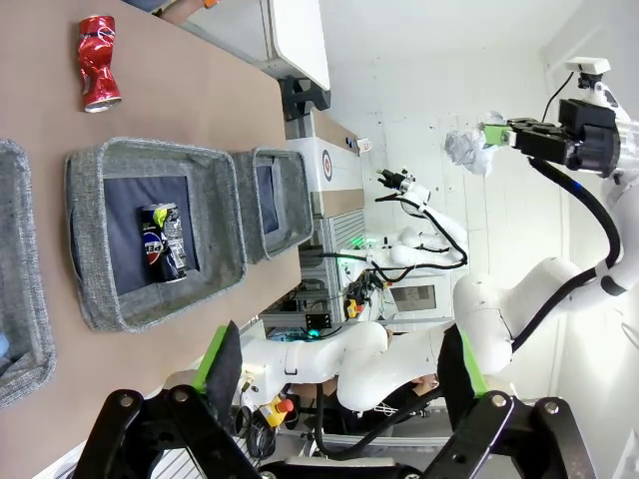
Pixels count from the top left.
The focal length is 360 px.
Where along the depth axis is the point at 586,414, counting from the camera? 2312 mm
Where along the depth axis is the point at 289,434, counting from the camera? 1126 mm
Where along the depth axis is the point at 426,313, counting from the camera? 2882 mm
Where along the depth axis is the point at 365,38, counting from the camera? 2675 mm
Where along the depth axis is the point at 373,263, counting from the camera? 2059 mm
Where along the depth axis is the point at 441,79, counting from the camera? 2959 mm
